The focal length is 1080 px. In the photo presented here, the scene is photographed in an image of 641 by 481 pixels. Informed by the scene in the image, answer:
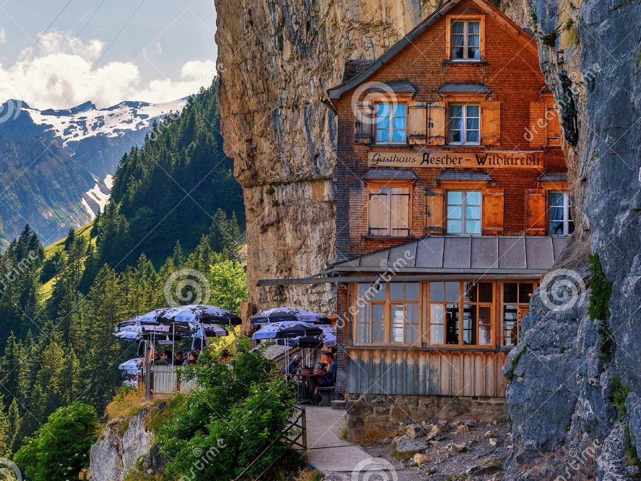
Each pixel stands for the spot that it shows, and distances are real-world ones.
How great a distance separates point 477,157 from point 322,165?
32.0 metres

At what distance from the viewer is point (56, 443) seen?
3536cm

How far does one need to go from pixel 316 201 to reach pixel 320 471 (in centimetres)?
4293

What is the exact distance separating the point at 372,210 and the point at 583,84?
38.4ft

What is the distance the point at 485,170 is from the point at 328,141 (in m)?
31.3

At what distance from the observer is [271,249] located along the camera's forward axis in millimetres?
70220

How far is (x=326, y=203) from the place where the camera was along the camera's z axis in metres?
65.5

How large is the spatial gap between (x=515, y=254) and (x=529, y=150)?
505cm

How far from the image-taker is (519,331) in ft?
95.7

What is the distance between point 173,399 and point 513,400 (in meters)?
12.9

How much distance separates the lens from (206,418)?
83.4 feet

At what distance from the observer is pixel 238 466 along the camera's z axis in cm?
2367

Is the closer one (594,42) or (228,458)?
(594,42)

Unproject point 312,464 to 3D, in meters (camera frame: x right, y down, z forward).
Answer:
(-0.20, 5.14, 24.89)

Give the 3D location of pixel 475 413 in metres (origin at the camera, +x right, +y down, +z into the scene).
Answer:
(4.11, 4.60, 28.91)

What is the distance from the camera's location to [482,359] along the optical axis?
1146 inches

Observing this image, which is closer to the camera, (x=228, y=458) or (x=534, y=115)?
(x=228, y=458)

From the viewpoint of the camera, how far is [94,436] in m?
36.0

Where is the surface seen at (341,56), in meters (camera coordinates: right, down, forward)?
(1.15, -10.03, 58.58)

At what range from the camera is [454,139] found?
33.7m

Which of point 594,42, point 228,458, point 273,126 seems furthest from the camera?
point 273,126

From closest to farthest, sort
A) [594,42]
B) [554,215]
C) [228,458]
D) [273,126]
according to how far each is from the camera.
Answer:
1. [594,42]
2. [228,458]
3. [554,215]
4. [273,126]

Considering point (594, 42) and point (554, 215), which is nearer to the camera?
point (594, 42)
